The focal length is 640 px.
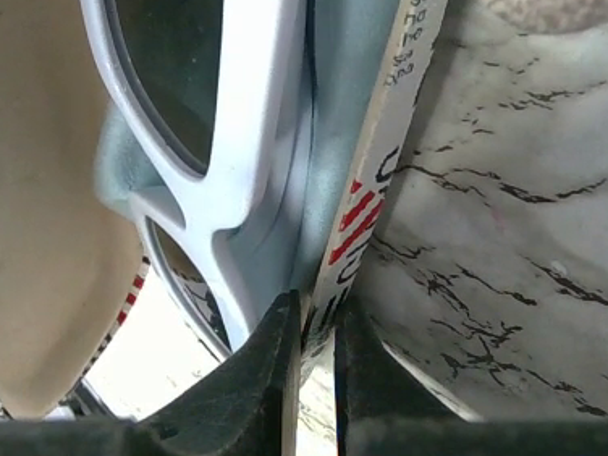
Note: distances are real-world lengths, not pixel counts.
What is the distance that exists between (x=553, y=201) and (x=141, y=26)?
0.230ft

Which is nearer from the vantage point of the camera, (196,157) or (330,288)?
(196,157)

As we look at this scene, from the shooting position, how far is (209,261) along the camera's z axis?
0.384 ft

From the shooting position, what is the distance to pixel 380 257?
13.4cm

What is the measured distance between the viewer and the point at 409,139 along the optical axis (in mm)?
111

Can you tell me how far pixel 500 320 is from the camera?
113mm

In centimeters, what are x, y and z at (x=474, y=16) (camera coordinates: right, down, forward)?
(2.4, -3.0, 8.9)

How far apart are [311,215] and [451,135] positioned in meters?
0.033

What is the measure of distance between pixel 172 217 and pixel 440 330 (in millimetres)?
58

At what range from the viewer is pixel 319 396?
19.3 centimetres

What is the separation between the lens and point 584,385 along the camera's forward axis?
10.3 cm

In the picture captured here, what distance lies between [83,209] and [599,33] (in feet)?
0.395

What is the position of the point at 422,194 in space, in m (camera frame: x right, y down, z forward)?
(0.022, -0.006, 0.115)

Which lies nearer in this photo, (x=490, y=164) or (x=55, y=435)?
(x=55, y=435)

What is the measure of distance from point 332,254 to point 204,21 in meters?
0.045

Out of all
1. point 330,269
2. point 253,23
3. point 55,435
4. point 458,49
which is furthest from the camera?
point 330,269

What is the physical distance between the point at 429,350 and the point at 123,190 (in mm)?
76

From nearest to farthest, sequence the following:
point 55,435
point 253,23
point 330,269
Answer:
point 55,435 < point 253,23 < point 330,269

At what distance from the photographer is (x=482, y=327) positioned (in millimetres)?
117

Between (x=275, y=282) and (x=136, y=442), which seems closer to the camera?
(x=136, y=442)

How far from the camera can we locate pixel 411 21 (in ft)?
0.258

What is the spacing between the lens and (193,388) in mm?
91

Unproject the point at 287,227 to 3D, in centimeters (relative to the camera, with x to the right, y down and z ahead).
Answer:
(-0.3, 0.0, 12.4)
